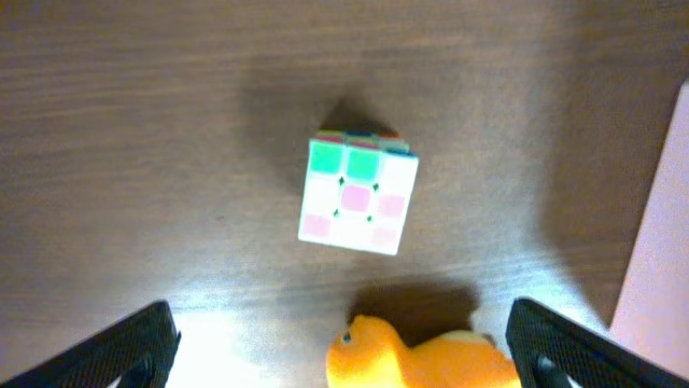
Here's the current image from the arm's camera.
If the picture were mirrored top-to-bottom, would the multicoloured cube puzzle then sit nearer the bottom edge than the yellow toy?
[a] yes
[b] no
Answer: a
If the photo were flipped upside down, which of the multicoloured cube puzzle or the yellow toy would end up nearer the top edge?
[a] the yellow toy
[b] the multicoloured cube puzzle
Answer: a
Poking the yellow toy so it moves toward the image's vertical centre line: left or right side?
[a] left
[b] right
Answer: b
